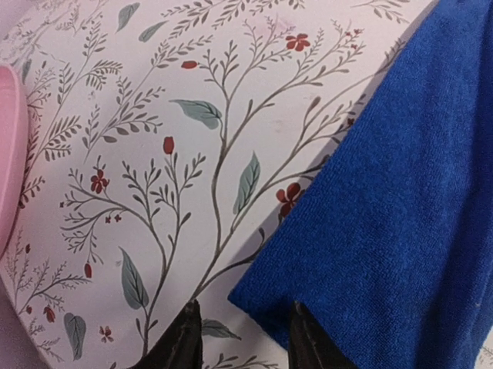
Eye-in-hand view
**In order to align with the pink plate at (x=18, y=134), should the arm translate left or right?**
left

**How much does the wrist need to advance for the fingertips to be even with the pink plate? [inches]**
approximately 2.4 inches

